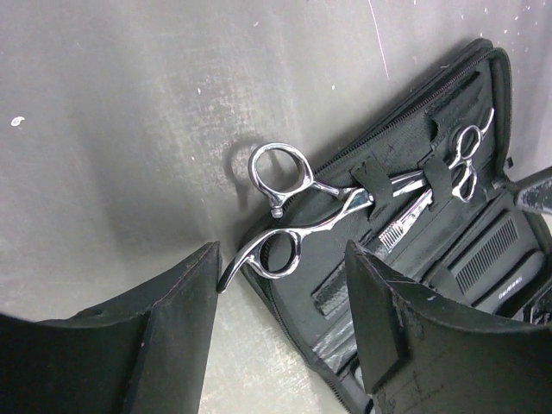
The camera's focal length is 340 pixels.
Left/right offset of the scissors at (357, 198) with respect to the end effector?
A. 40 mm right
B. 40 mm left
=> A
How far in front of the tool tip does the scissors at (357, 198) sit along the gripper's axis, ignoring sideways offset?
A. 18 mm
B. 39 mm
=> B
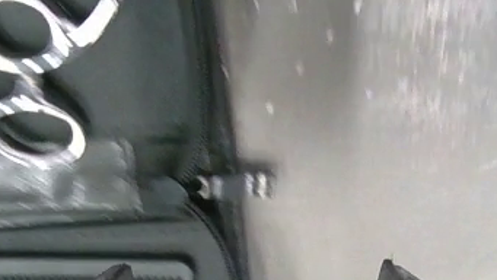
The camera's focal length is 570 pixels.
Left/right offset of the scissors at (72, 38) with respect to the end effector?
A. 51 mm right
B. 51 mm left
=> B
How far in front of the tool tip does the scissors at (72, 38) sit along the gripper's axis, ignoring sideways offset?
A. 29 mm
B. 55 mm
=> B
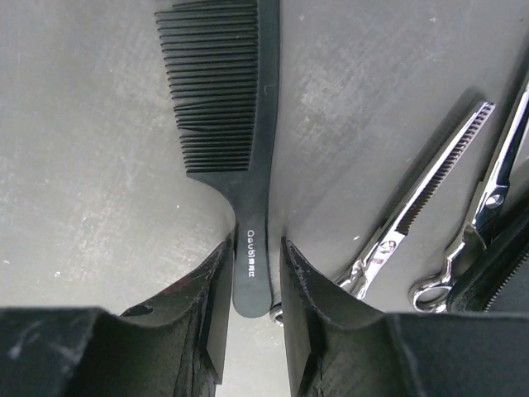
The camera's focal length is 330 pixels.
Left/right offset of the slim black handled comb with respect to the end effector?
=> 10 mm left
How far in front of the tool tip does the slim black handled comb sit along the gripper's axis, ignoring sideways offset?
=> 21 mm
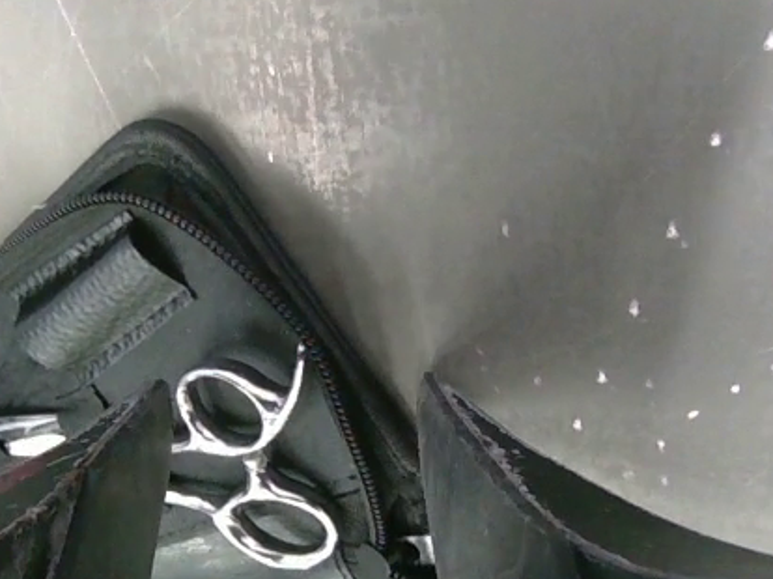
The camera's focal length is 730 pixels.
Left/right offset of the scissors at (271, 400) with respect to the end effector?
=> 6 mm left
